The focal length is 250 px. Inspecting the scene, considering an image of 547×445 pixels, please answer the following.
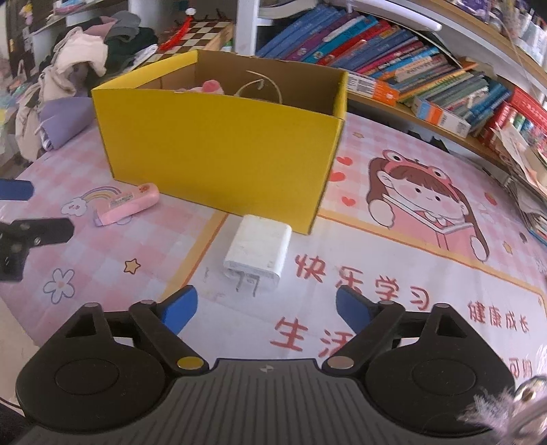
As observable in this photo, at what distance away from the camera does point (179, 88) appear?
0.33m

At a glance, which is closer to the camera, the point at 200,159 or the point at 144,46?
the point at 200,159

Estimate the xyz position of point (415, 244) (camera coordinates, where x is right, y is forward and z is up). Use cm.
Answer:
(16.7, 24.8, -1.8)

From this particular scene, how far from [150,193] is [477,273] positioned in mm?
379

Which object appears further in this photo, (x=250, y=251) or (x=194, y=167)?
(x=194, y=167)

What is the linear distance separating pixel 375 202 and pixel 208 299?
0.22m

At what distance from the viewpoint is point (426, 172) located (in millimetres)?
362

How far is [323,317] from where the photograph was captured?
18.6 cm

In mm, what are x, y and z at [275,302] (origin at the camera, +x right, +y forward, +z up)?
(9, 192, -58)

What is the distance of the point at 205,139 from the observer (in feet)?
0.63

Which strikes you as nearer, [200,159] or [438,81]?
[200,159]

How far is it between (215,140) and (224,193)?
0.178ft

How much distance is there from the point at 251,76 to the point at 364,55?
0.32 m

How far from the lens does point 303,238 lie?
0.781ft

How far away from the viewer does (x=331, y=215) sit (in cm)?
26.3

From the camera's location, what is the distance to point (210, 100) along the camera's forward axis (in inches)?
6.54

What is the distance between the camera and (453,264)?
0.23 meters
